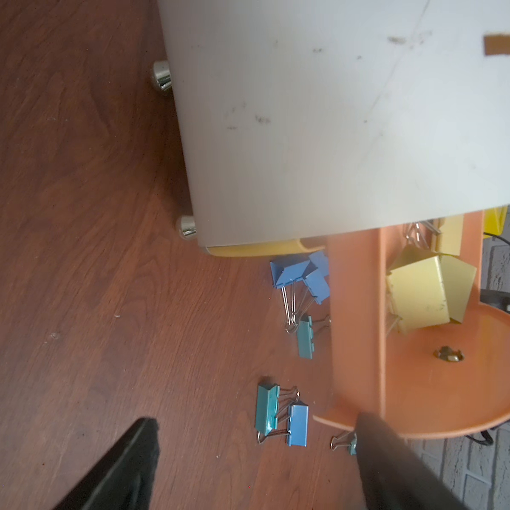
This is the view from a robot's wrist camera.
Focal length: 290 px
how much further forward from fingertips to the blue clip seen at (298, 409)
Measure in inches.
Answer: About 7.8 inches
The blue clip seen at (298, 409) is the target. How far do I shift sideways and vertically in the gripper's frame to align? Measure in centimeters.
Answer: Right by 5.2 centimeters and down by 25.8 centimeters
